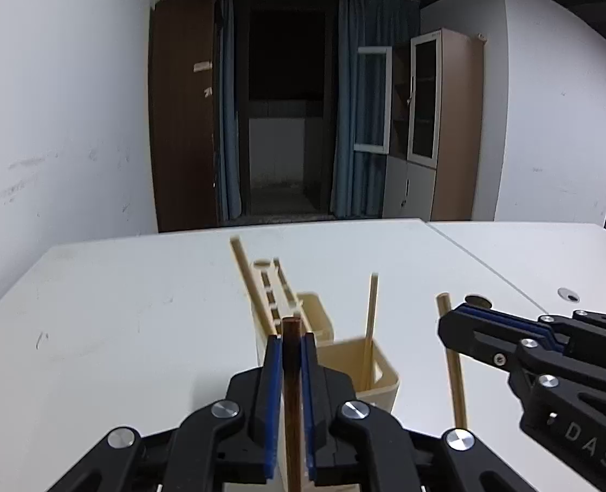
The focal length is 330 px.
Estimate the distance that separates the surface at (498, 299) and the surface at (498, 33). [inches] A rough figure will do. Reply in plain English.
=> The straight-line distance between the surface at (498, 299) and the surface at (498, 33) is 81 in.
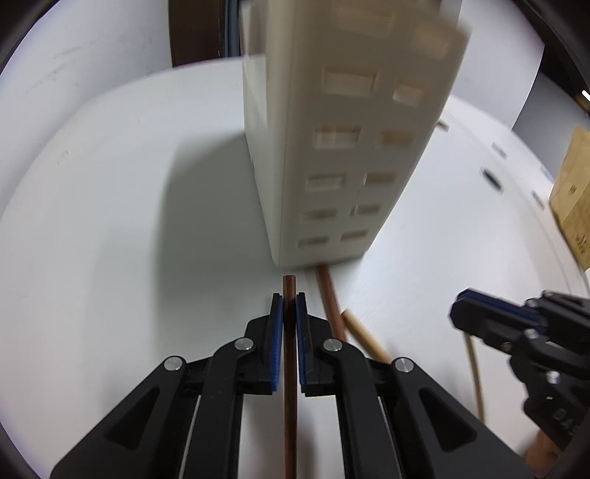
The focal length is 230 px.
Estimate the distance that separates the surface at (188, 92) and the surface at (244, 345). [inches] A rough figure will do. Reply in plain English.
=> The straight-line distance between the surface at (188, 92) and the surface at (244, 345) is 19 in.
